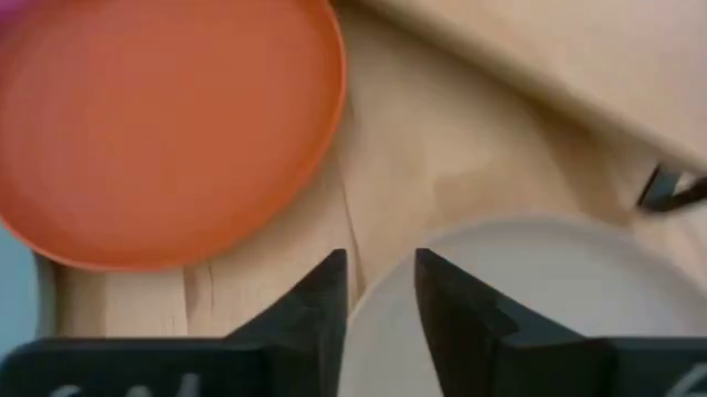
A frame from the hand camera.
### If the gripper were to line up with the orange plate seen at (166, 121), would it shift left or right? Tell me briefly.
To grasp the orange plate seen at (166, 121), the jaws have to slide left.

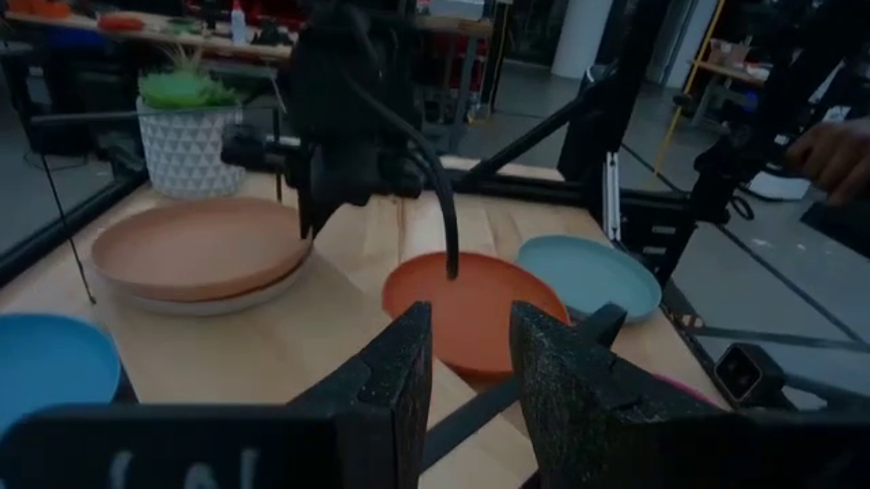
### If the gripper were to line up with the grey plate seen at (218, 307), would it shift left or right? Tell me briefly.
To grasp the grey plate seen at (218, 307), the jaws have to slide left.

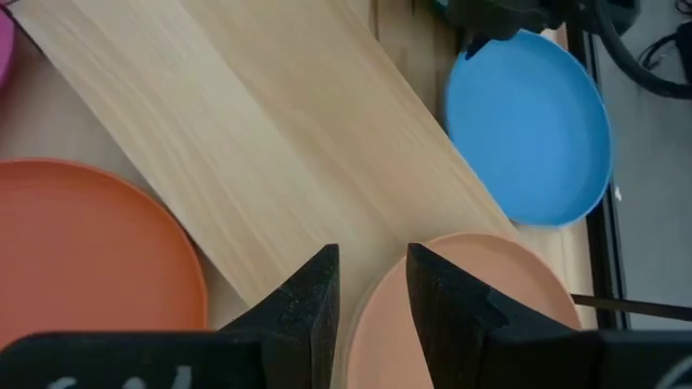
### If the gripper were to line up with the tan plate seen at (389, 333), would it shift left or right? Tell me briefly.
To grasp the tan plate seen at (389, 333), the jaws have to slide right.

